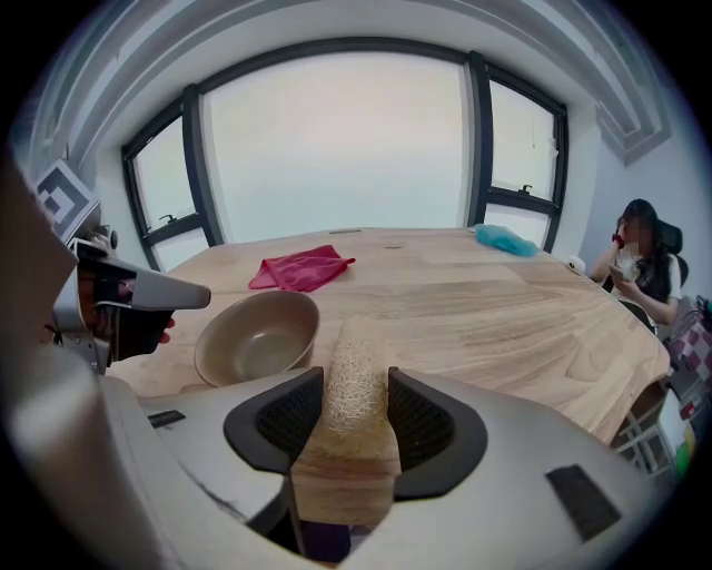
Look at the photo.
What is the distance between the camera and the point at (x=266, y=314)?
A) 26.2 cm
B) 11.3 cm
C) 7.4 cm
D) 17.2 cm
D
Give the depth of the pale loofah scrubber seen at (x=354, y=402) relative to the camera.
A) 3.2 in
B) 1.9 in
A
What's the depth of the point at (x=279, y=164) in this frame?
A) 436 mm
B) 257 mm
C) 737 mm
C
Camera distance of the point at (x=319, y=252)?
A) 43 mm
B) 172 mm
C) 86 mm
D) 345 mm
D
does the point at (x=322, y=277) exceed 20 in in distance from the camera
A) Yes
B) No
B
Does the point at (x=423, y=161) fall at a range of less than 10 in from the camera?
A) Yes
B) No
B
